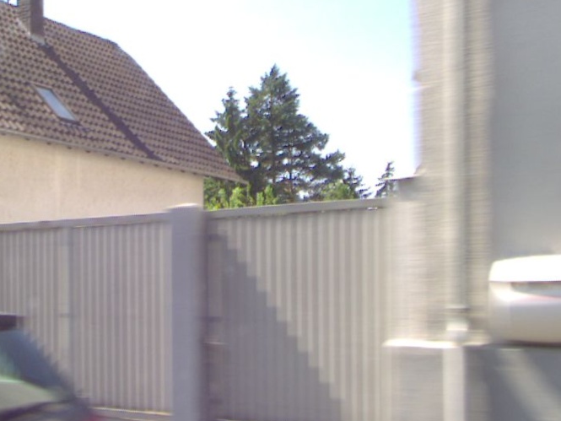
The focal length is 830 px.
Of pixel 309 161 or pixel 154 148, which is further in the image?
pixel 309 161

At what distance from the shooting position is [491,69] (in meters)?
4.35

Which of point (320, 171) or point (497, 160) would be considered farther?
point (320, 171)

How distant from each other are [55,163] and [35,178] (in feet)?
2.52

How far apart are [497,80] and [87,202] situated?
15.2 metres

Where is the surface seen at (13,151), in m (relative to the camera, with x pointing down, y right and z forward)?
(-1.18, -5.44, 16.46)

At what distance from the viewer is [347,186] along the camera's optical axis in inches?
2864

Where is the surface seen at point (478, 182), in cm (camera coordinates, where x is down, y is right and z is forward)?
(-12, 97, 436)

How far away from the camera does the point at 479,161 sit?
436cm

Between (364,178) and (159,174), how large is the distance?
5792 centimetres

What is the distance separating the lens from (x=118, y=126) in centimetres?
2025

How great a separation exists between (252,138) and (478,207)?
6978 centimetres

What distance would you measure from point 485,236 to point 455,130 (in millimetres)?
529

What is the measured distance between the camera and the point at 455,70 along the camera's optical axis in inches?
173

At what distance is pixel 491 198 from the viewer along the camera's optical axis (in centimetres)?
432

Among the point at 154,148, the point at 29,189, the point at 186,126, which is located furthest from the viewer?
the point at 186,126

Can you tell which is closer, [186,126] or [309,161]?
[186,126]

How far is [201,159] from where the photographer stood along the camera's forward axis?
2289 centimetres

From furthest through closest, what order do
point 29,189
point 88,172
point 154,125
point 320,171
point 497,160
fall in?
point 320,171, point 154,125, point 88,172, point 29,189, point 497,160

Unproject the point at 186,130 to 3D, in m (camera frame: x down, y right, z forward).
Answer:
(-2.21, -2.77, 24.08)

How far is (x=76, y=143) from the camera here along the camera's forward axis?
1744cm

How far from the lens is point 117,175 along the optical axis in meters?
19.6

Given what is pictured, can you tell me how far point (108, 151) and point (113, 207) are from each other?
5.22 feet
